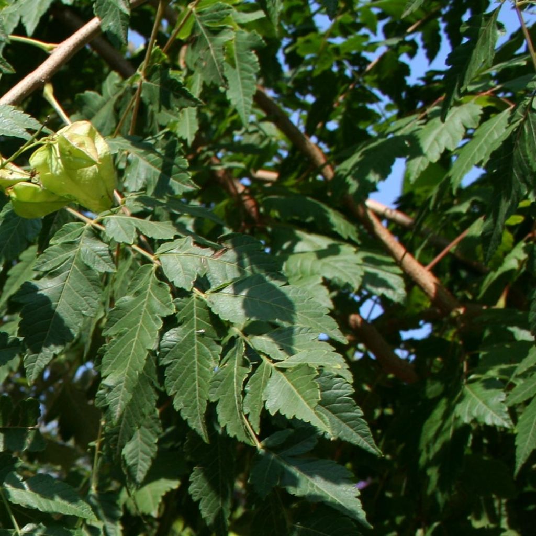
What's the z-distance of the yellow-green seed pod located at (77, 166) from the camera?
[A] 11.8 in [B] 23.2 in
B
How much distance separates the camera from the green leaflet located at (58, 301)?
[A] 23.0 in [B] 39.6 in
A
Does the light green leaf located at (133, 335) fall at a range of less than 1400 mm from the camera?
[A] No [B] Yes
B
